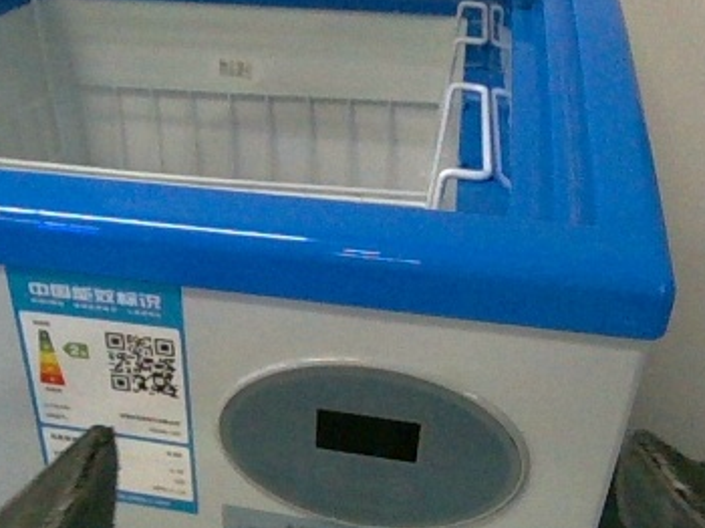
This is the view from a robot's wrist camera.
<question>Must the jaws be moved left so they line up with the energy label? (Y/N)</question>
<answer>Y.</answer>
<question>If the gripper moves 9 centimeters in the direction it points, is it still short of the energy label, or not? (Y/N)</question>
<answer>Y.</answer>
